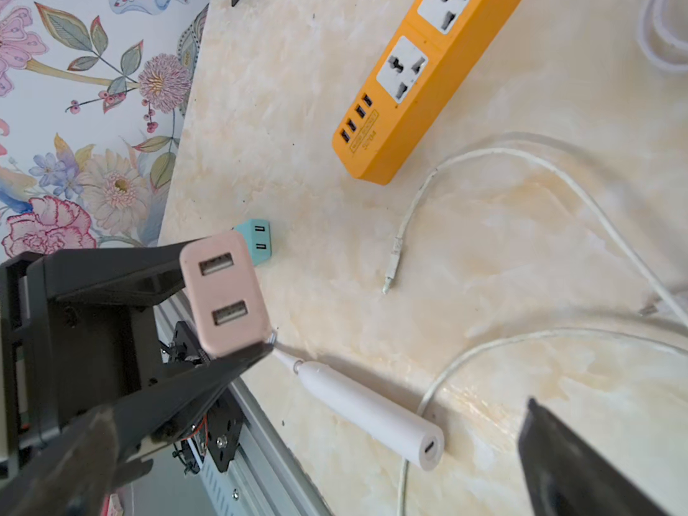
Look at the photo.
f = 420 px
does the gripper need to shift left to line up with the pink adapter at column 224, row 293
Yes.
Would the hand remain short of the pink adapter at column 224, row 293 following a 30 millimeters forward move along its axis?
Yes.
